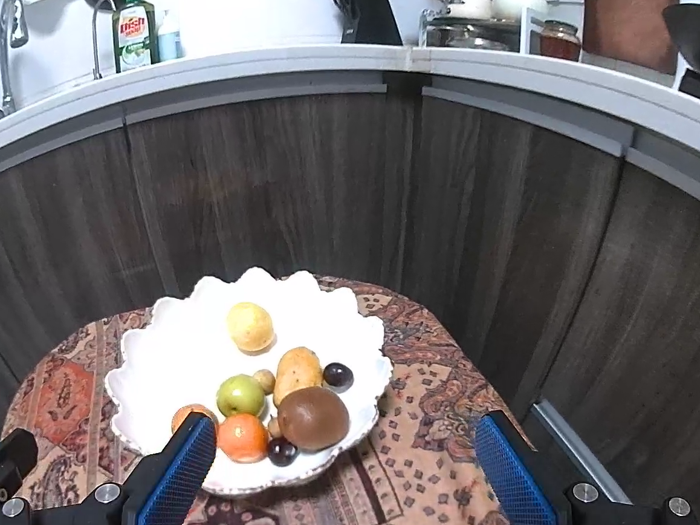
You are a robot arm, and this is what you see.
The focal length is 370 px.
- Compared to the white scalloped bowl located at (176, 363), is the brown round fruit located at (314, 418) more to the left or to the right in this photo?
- right
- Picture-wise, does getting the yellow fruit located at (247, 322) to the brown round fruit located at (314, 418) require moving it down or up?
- down
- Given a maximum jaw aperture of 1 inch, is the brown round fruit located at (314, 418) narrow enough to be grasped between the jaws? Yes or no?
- no
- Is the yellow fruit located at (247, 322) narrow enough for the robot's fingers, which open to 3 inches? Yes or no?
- yes
